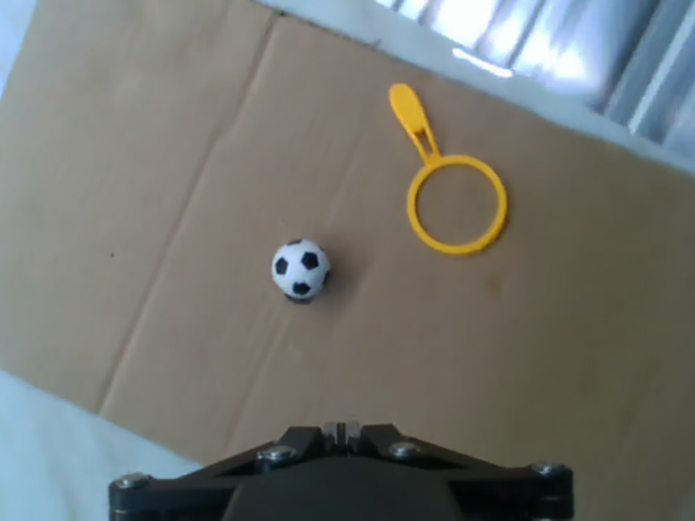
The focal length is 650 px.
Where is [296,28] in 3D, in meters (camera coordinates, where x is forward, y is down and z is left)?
(0.411, -0.146, 0.032)

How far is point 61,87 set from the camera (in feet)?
1.401

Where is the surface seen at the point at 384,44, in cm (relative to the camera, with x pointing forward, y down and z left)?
(41.2, -13.7, -2.3)

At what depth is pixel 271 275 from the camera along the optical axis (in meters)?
0.418

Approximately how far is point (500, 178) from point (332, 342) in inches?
5.78

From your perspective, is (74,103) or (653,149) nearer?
(653,149)

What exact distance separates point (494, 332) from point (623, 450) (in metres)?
0.105

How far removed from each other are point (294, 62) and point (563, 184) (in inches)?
7.23

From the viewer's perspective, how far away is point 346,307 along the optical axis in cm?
41.4

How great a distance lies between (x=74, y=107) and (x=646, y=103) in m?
0.361

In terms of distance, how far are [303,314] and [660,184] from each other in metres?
0.233

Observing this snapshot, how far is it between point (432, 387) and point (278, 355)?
0.100 m

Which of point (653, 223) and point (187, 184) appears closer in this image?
point (653, 223)

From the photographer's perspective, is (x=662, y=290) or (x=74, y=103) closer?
(x=662, y=290)

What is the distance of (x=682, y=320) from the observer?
39.4 centimetres

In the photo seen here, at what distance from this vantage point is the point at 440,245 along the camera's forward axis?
40.4 centimetres

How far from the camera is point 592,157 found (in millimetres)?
397

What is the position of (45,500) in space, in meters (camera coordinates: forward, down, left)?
(0.444, 0.160, 0.202)

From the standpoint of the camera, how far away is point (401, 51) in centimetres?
41.1

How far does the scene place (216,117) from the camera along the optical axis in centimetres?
41.8

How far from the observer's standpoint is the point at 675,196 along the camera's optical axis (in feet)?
1.290
